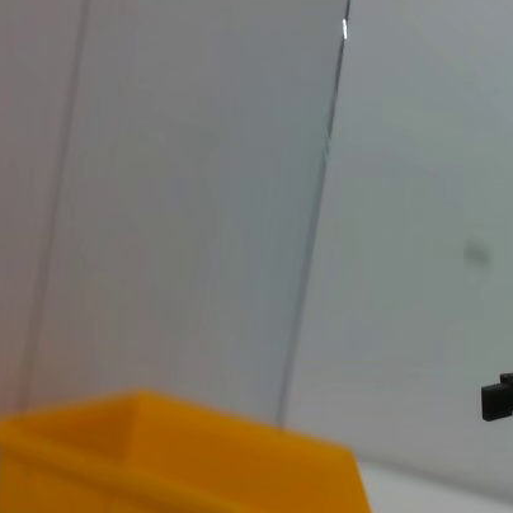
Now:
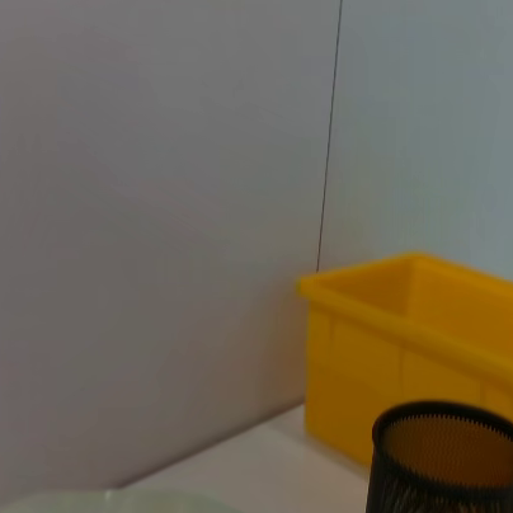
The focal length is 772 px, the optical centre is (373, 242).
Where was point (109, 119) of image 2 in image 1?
out of view
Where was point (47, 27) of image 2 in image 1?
out of view
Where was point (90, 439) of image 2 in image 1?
out of view
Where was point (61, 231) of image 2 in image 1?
out of view
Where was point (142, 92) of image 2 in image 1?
out of view
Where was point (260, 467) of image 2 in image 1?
out of view
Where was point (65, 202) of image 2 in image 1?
out of view
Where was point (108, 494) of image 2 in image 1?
out of view
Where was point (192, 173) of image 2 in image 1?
out of view
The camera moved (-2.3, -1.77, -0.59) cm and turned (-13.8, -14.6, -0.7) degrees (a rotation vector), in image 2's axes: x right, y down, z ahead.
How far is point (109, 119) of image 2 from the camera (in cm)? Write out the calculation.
Match in image 1: out of view, so can't triangulate
Depth by eye ≈ 43.0 cm
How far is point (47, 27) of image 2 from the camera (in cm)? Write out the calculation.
Match in image 1: out of view, so can't triangulate
Depth by eye ≈ 39.1 cm
